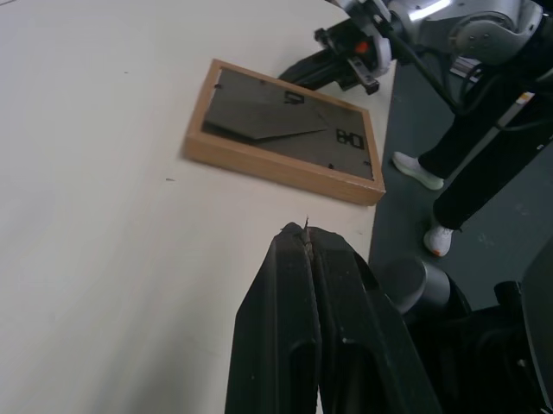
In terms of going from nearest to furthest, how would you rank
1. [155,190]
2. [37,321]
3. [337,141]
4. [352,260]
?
[352,260] < [37,321] < [155,190] < [337,141]

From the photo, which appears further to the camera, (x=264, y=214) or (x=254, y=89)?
(x=254, y=89)

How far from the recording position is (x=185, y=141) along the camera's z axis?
0.248m

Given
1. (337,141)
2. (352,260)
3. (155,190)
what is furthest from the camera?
(337,141)

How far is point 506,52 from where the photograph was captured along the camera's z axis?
0.319 metres

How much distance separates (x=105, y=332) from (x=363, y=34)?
321 mm

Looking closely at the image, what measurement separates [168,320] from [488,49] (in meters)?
0.361

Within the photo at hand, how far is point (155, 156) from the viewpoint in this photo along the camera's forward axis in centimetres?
24.5

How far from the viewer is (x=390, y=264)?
0.457 m

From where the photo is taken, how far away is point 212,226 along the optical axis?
0.743ft

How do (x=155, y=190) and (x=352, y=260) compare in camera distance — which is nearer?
(x=352, y=260)

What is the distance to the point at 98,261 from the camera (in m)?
0.189

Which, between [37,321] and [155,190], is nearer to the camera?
[37,321]

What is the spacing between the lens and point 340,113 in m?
0.328

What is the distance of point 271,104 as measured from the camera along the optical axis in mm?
300

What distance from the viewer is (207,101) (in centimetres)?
27.6

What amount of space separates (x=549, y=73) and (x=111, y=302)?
16.36 inches

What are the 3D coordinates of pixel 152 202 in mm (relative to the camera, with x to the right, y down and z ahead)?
(-80, -4, 223)

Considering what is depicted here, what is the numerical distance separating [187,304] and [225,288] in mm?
24

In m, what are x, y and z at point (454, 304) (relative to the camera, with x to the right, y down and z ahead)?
(0.216, 0.117, 0.409)

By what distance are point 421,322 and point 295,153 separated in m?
0.272

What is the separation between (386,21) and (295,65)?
0.097m

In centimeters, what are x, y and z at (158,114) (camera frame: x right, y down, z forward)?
(-9.2, -7.5, 26.9)
